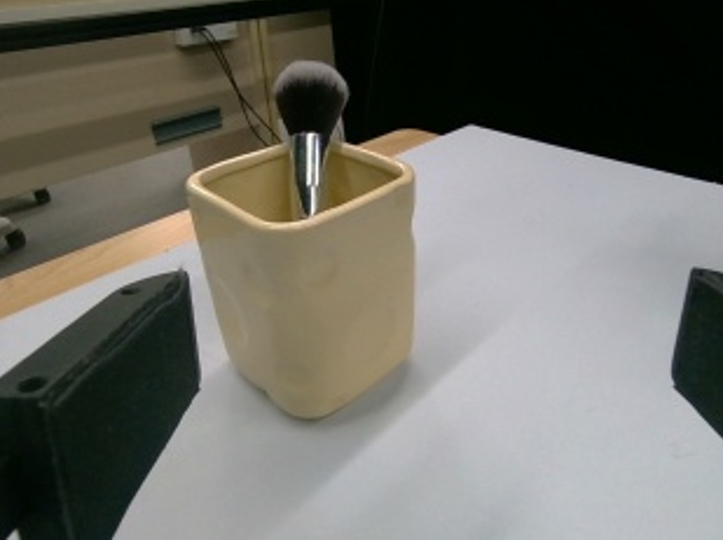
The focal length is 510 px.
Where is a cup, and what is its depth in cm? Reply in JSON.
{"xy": [307, 291], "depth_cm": 19.7}
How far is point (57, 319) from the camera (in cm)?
31.7
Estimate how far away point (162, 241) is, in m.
0.437
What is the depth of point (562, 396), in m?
0.254
